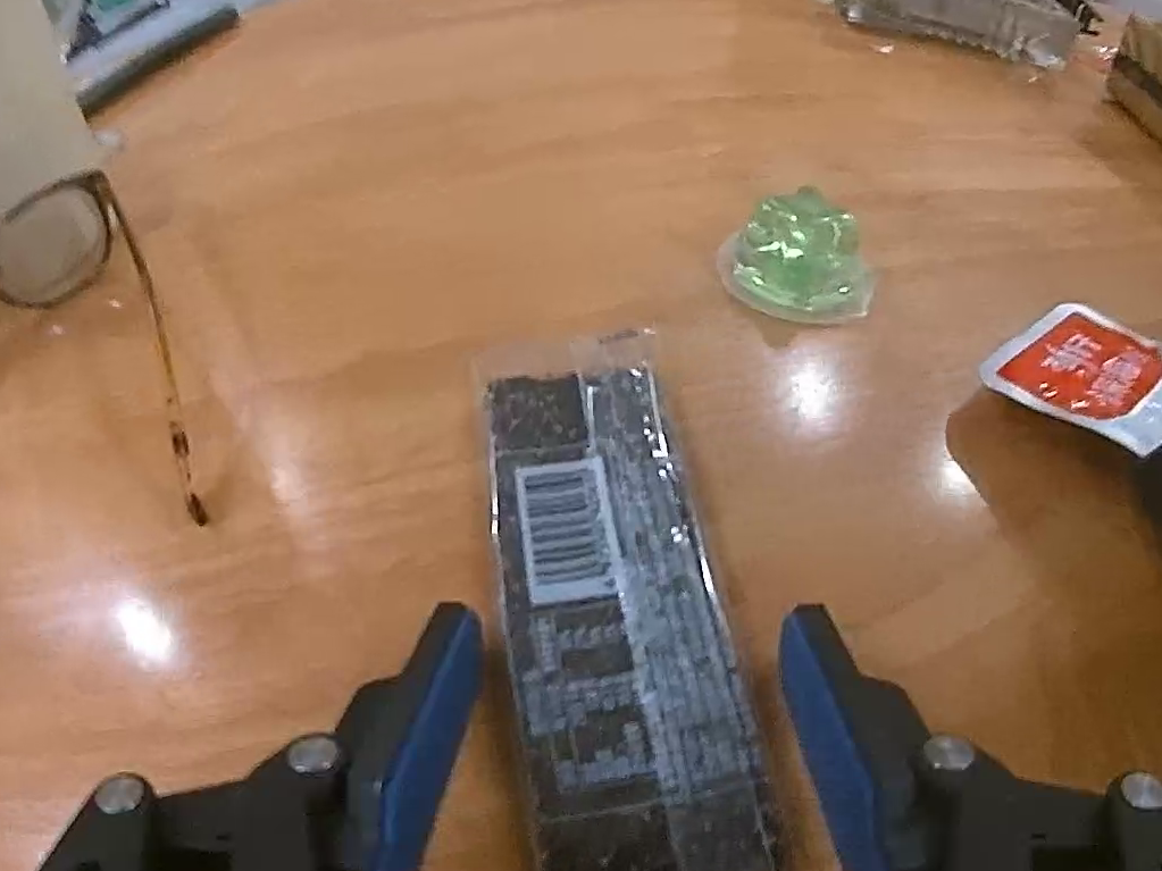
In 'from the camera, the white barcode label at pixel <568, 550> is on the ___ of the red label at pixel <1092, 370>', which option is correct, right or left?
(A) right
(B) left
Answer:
(B)
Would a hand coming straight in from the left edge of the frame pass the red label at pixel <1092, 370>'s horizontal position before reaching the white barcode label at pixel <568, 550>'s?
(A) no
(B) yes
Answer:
(A)
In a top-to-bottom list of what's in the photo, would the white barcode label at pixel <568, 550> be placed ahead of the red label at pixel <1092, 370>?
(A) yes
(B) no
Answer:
(B)
